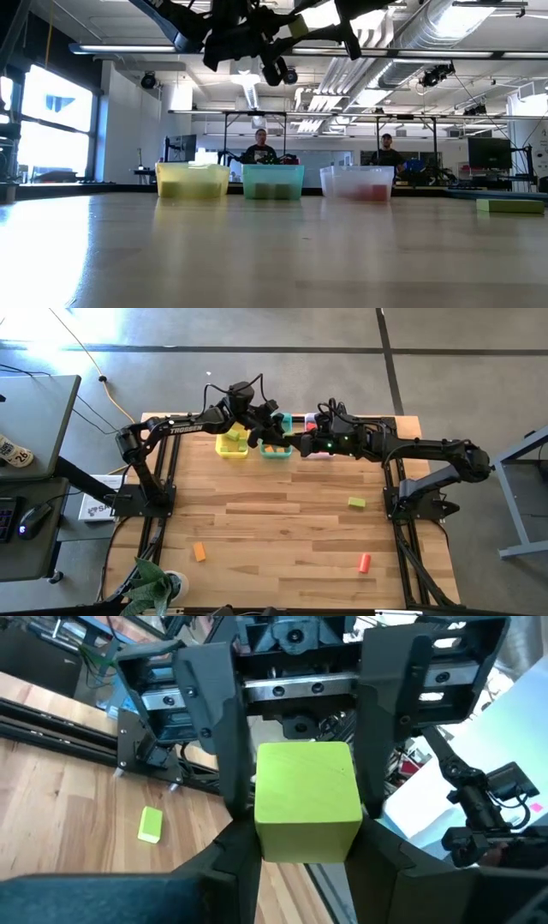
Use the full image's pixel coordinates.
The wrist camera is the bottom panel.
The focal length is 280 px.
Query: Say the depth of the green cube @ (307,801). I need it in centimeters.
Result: 8.3
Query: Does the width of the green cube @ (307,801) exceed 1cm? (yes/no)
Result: Yes
